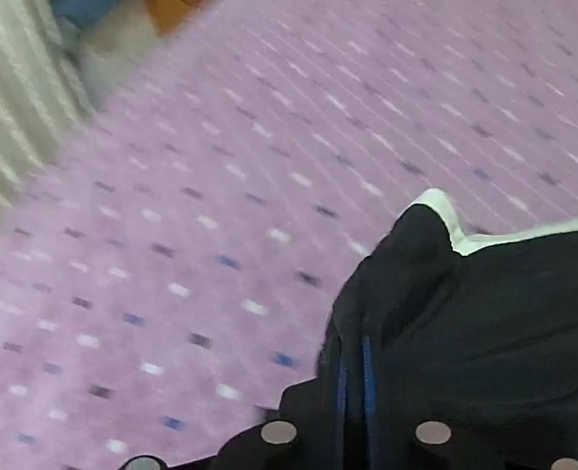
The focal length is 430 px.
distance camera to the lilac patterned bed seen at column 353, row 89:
0.371 meters
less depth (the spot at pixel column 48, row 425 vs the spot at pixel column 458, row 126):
The spot at pixel column 48, row 425
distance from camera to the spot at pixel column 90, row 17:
1.170 meters
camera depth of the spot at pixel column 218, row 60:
0.473 meters
